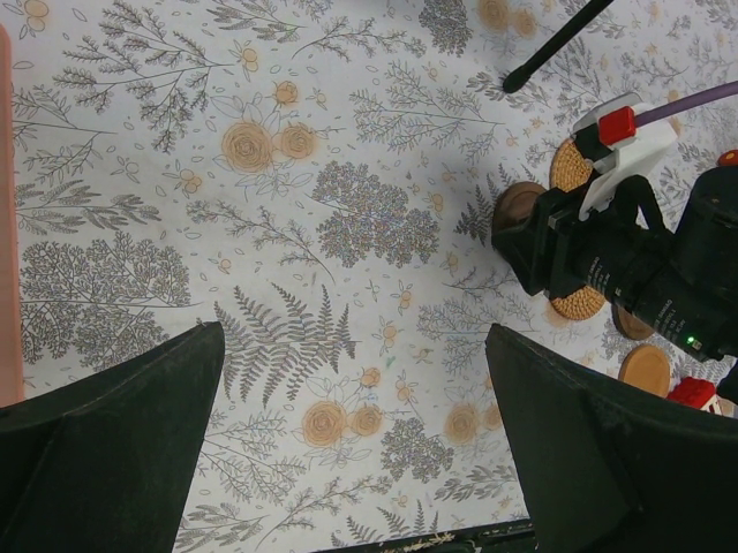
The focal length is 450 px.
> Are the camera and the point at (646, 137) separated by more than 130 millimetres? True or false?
True
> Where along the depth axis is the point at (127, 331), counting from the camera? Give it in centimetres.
32.4
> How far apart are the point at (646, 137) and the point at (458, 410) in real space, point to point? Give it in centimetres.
28.7
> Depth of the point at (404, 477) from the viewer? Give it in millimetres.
425
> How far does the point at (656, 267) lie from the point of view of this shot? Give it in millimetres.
298
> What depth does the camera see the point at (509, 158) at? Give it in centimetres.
46.0
